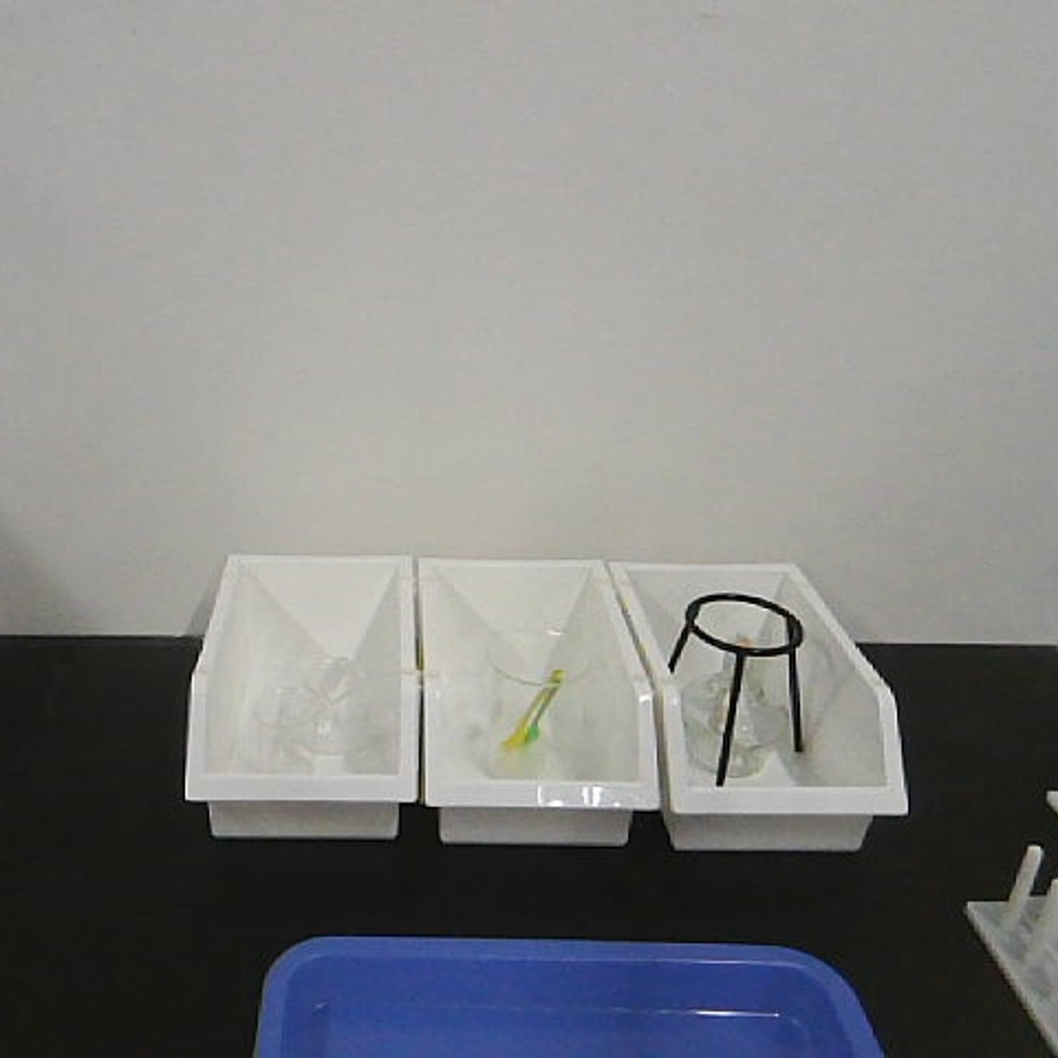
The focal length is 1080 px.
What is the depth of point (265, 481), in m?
0.94
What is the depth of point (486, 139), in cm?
82.3
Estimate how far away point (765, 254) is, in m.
0.86
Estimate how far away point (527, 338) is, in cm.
88.2
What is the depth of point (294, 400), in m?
0.91
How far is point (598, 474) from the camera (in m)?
0.93
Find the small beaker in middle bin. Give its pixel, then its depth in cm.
(519, 662), 90.5 cm
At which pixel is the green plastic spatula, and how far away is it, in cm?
(530, 728), 83.1 cm
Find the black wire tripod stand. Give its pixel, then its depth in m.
(688, 631), 0.890 m
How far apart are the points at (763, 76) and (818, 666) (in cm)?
44.3
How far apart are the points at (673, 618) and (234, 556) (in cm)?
38.2
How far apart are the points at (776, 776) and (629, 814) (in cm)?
17.0
